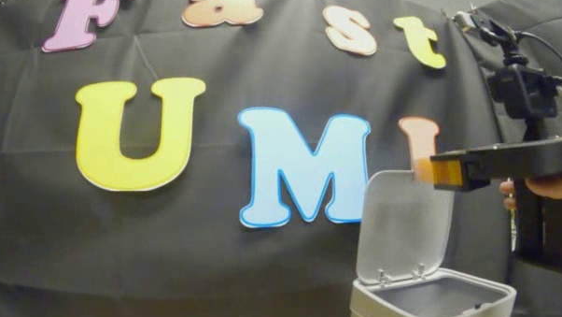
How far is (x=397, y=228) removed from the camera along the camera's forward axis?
0.475 meters

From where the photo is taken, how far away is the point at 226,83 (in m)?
0.734

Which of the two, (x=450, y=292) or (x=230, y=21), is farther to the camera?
(x=230, y=21)

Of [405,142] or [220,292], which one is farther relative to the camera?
[405,142]

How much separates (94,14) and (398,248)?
3.481ft

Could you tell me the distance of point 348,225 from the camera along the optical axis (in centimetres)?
73.1

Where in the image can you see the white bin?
[433, 315]

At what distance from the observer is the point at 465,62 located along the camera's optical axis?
0.902 m

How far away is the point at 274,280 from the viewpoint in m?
0.659

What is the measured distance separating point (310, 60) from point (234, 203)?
0.490 meters

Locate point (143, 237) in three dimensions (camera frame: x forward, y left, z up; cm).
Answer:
(60.0, 31.1, -19.6)

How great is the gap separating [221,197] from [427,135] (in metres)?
0.634

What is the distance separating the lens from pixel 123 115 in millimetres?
653

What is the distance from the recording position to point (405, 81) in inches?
33.33

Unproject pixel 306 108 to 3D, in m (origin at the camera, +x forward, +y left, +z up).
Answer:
(0.767, -0.068, 0.147)

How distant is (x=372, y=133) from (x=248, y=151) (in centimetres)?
34.5

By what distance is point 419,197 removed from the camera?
493 mm
